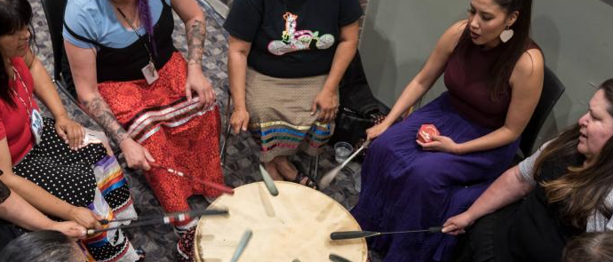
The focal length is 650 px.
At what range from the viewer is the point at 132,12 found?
2720 millimetres

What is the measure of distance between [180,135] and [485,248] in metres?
1.34

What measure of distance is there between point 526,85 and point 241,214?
118cm

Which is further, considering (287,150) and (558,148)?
(287,150)

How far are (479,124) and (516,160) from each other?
0.26m

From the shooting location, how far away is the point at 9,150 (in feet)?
7.47

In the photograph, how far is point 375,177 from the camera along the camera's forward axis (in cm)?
285

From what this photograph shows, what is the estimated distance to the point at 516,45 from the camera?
2541 millimetres

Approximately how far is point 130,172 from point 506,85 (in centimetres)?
186

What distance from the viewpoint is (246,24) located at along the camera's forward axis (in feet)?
9.28

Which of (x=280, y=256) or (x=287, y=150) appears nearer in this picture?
(x=280, y=256)

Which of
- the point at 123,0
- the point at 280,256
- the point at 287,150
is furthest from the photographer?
the point at 287,150

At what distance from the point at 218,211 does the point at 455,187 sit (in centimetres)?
102

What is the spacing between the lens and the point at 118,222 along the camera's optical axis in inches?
103

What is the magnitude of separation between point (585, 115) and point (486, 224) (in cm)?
58

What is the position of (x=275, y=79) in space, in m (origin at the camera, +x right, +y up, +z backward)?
(-0.14, 0.24, -3.00)

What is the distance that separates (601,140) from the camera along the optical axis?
2198mm

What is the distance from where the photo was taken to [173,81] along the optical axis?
2923 mm

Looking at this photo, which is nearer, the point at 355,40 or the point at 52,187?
the point at 52,187

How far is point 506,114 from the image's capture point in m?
2.69

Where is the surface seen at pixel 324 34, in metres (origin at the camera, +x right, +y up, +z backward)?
(0.08, 0.43, -2.93)

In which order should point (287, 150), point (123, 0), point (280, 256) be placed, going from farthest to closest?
point (287, 150)
point (123, 0)
point (280, 256)

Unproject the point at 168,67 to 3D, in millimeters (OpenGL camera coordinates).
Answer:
(-634, 293, -2954)
